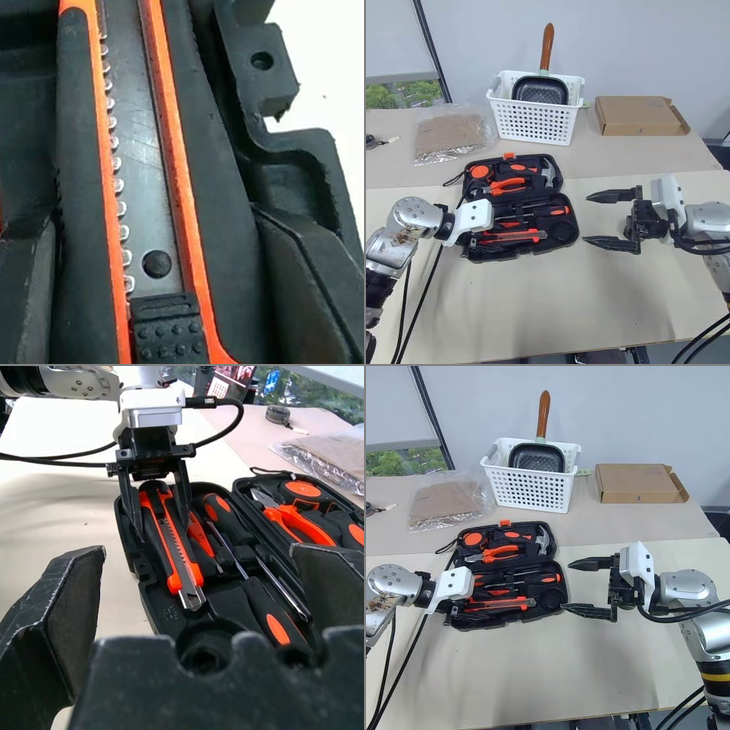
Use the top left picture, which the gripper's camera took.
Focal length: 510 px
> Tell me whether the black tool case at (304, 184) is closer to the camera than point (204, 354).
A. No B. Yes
A. No
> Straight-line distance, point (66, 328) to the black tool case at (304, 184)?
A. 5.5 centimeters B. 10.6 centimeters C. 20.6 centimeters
A. 5.5 centimeters
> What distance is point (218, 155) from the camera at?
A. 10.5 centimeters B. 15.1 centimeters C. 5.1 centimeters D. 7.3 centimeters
A. 10.5 centimeters
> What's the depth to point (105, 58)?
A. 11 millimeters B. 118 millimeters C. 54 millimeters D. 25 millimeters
B. 118 millimeters
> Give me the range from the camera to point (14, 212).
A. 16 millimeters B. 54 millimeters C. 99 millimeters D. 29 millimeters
C. 99 millimeters
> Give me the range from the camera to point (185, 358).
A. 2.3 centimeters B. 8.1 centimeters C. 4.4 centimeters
B. 8.1 centimeters
